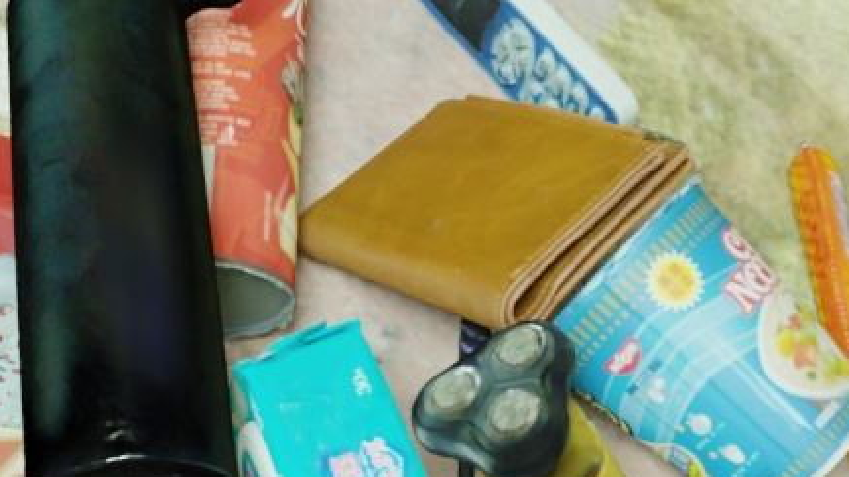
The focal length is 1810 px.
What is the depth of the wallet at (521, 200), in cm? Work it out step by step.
Opposite edges: (304, 210), (659, 208)
True size ≈ 13.6 cm
Size in pixels = √((659 - 304)² + (210 - 208)²) = 355 px
Distance from the camera = focal length × true size / size in pixels = 1810 × 13.6 / 355 = 69.3 cm
